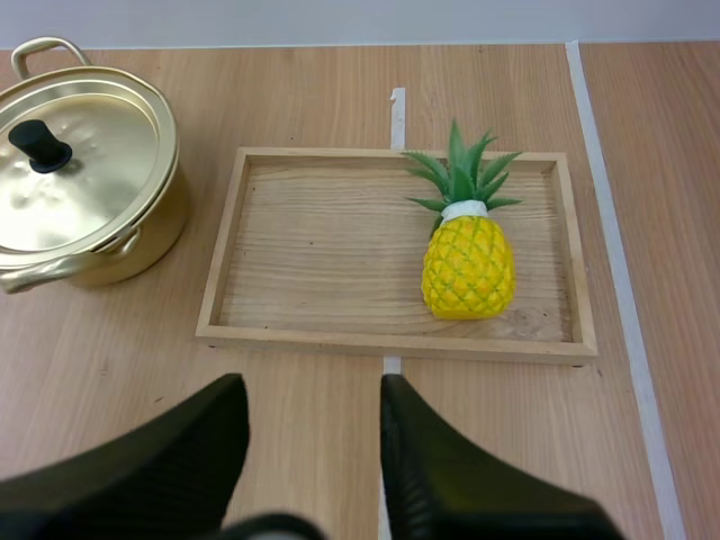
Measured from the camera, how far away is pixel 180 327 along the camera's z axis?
1.045 feet

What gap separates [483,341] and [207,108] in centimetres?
32.4

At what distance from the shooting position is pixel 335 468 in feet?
0.899

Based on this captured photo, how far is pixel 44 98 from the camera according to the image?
0.324 metres

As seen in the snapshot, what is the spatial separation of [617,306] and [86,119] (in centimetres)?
40.2

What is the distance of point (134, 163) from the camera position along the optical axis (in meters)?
0.295

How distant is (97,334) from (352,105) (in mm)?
284

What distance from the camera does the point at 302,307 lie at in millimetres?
310

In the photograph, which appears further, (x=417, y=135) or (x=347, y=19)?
(x=347, y=19)

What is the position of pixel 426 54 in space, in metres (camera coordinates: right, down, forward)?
(0.062, -0.212, 0.417)

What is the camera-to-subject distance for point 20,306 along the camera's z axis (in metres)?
0.333

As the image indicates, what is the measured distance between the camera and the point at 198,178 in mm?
373

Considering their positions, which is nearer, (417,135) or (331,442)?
(331,442)

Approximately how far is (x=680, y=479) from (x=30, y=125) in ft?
1.502

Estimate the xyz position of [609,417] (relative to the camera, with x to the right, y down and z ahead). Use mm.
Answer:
(157, 92, 276)

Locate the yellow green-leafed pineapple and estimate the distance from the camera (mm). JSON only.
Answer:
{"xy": [466, 264], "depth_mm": 255}

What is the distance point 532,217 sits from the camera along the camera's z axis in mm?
328

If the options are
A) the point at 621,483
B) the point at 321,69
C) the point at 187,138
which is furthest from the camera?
the point at 321,69
